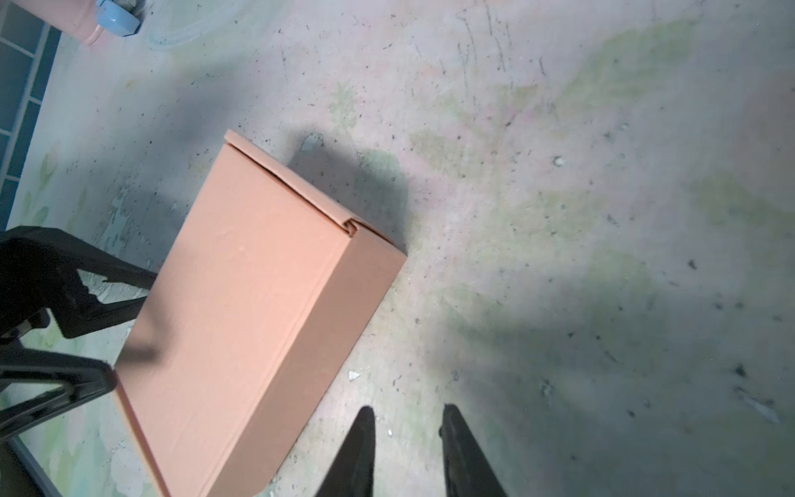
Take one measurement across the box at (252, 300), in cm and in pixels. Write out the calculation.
Actual span ≈ 15.2 cm
Endpoints: (149, 470), (319, 191)
Span in pixels = √((319 − 149)² + (470 − 191)²) = 327 px
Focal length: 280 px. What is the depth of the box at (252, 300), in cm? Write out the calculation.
Distance from the camera = focal length × actual span / span in pixels = 280 × 15.2 / 327 = 13.0 cm
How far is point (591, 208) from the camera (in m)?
0.12
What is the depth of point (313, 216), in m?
0.12
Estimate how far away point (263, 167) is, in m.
0.14
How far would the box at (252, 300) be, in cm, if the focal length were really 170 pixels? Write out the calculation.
Distance from the camera = focal length × actual span / span in pixels = 170 × 15.2 / 327 = 7.9 cm
